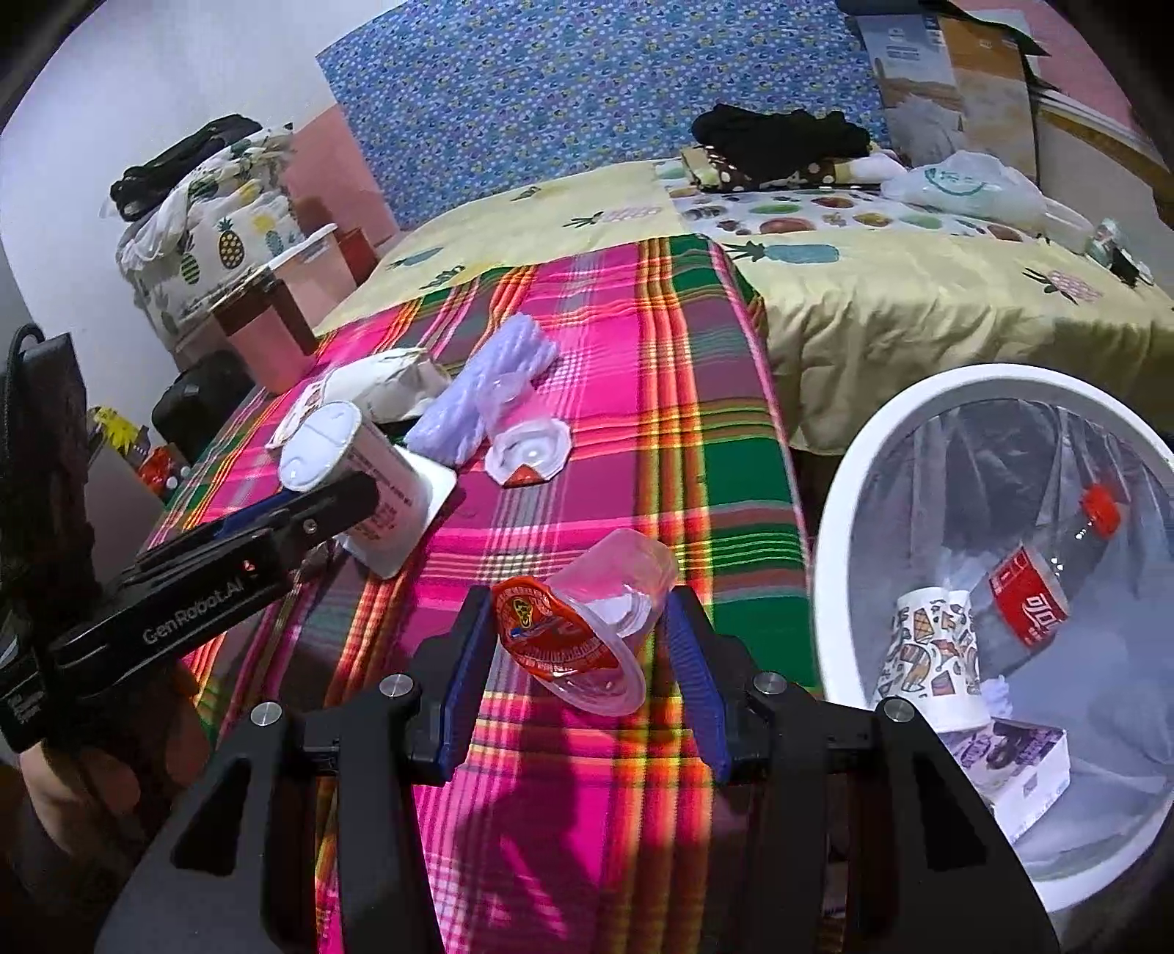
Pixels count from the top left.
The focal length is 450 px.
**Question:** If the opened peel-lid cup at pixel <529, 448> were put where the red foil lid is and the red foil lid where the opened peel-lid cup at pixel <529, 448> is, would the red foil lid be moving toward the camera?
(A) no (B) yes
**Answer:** (A)

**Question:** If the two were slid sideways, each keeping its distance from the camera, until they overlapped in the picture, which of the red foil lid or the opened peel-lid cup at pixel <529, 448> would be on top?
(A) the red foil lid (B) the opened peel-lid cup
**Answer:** (A)

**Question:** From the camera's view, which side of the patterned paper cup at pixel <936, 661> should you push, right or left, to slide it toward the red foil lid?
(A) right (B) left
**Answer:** (A)

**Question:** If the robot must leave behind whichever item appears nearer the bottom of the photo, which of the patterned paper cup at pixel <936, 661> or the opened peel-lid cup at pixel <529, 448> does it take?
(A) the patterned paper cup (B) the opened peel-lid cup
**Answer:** (B)

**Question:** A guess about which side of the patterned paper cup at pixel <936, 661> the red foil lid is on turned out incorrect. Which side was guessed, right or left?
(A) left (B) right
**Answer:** (B)

